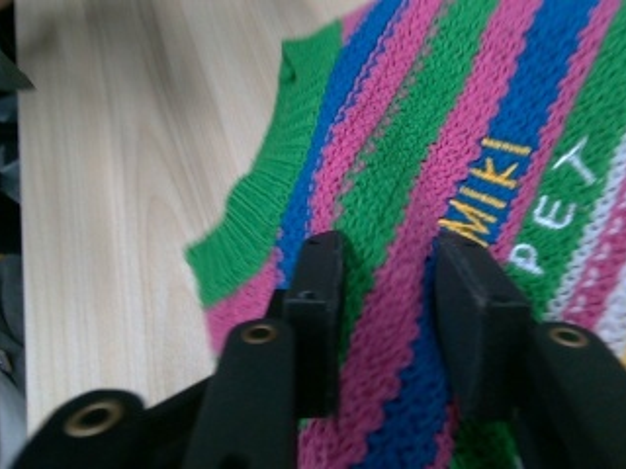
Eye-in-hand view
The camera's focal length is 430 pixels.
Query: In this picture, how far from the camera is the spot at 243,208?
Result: About 16.0 cm from the camera.
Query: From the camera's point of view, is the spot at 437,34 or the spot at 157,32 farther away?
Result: That would be the spot at 157,32.
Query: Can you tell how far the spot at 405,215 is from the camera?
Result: 10.4 cm from the camera.
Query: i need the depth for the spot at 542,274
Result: Roughly 8.9 cm from the viewpoint.
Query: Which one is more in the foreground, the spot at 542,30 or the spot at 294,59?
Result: The spot at 542,30 is closer.
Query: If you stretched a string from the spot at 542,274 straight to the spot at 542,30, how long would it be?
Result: Just about 7.0 cm.
